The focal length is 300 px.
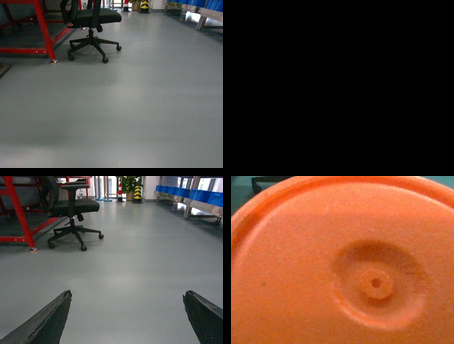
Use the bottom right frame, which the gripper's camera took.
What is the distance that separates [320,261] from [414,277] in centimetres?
2.3

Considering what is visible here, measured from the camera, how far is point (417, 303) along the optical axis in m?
0.07

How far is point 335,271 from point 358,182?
2.4 centimetres

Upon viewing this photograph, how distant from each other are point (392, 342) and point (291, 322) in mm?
23

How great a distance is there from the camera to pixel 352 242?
0.238 ft

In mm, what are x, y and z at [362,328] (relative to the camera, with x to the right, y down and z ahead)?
(4, 15, 68)

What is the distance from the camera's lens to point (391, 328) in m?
0.07

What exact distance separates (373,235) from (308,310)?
24 millimetres

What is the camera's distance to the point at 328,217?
0.242 feet

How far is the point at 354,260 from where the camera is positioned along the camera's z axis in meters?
0.07

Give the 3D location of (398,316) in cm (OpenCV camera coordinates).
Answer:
(1.2, 1.3, 7.0)

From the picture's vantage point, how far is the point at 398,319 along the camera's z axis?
0.227 feet

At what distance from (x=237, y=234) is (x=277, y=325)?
24 mm

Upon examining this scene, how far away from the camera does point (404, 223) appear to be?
75 millimetres

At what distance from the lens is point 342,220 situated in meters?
0.07

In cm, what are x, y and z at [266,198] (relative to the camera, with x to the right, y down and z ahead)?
(-1.9, -1.6, 7.3)

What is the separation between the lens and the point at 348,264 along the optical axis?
7.2cm
